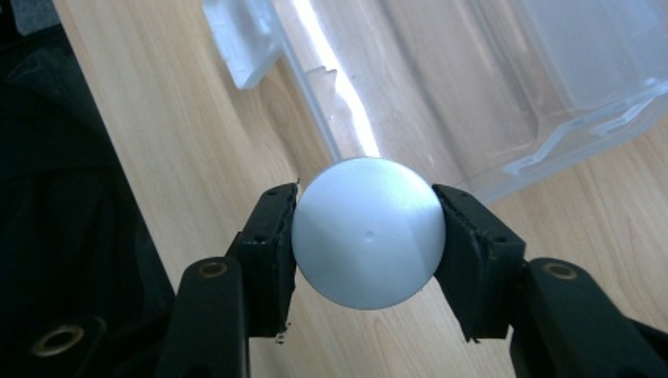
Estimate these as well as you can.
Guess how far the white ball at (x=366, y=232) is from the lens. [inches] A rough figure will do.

3 in

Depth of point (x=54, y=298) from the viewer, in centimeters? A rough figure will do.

29 cm

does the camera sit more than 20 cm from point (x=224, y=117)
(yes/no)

Yes

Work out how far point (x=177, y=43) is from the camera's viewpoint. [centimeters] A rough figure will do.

28 cm

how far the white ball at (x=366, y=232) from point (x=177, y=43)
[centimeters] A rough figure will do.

27 cm

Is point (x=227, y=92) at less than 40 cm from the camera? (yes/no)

Yes

